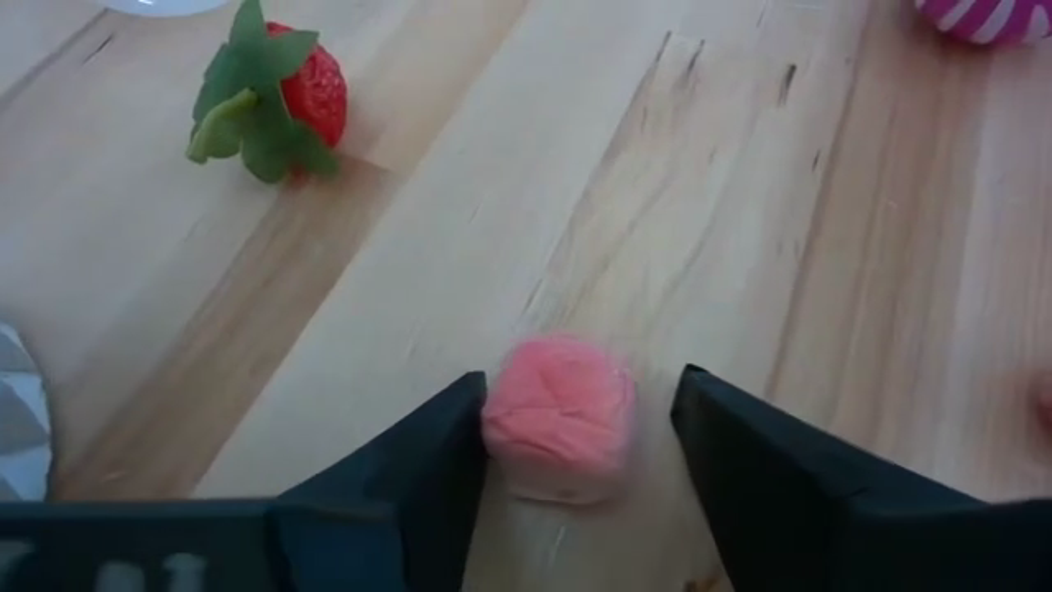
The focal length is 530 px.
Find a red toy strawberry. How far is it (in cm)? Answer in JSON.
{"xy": [272, 99], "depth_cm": 12.0}
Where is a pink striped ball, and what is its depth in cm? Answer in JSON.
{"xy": [977, 27], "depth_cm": 13.9}
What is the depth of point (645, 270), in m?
0.123
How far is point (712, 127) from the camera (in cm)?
14.0
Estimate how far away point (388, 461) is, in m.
0.068
